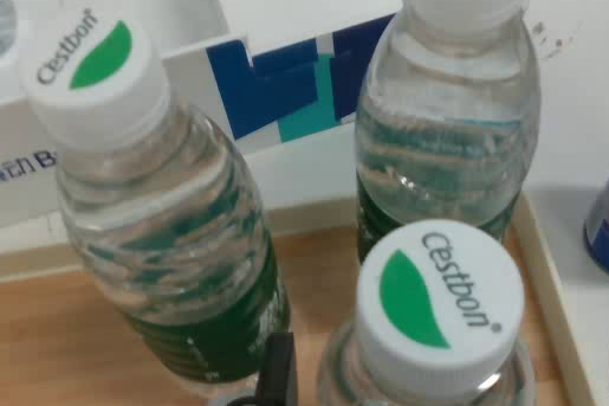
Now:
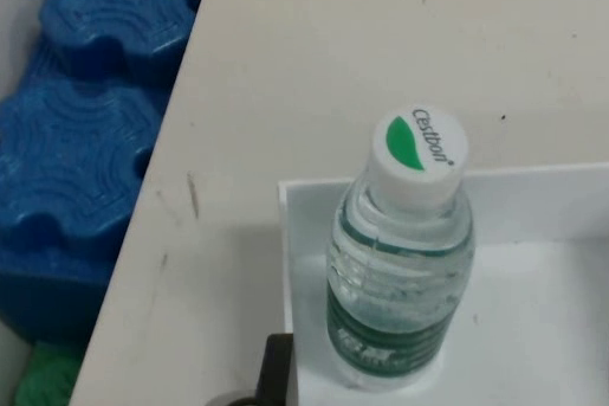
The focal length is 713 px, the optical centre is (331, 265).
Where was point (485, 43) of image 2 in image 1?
out of view
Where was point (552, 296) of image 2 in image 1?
out of view
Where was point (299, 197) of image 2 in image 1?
out of view
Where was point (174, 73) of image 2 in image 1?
out of view
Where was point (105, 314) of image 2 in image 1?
out of view
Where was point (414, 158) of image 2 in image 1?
out of view
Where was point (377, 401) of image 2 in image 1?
out of view
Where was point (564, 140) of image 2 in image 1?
out of view
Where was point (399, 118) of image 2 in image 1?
out of view
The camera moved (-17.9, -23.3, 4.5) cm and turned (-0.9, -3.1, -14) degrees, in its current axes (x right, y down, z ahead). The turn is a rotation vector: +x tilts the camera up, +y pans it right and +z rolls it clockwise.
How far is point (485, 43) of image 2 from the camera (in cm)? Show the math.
In image 1: out of view, so can't triangulate
Depth by eye ≈ 49.7 cm
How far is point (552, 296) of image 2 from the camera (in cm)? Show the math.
In image 1: out of view, so can't triangulate
Depth by eye ≈ 40.5 cm
